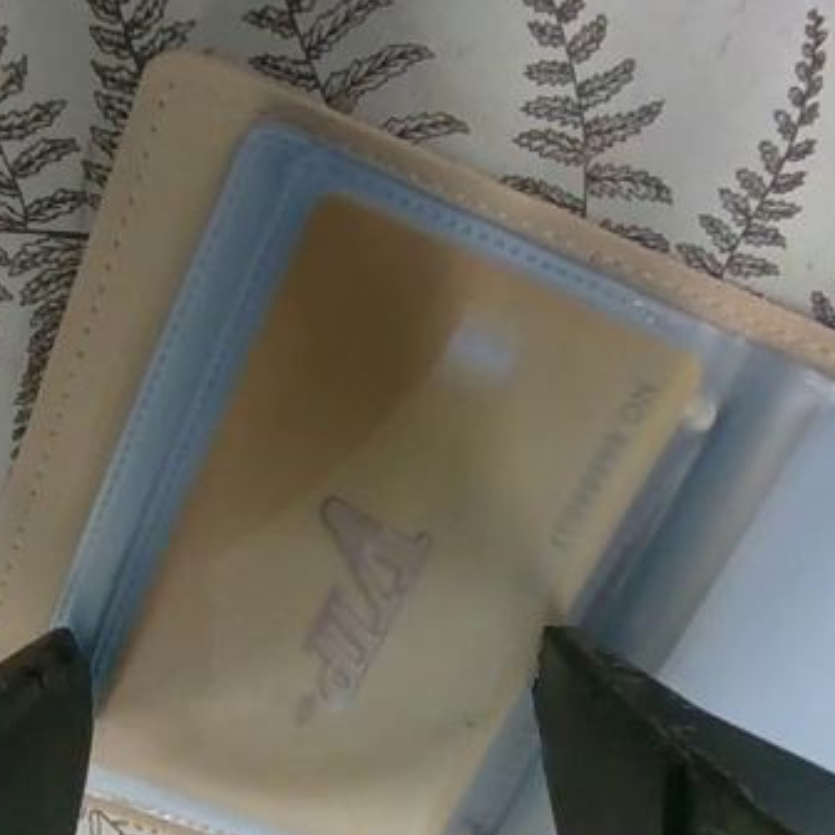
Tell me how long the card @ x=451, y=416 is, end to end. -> 3.3 inches, roughly.
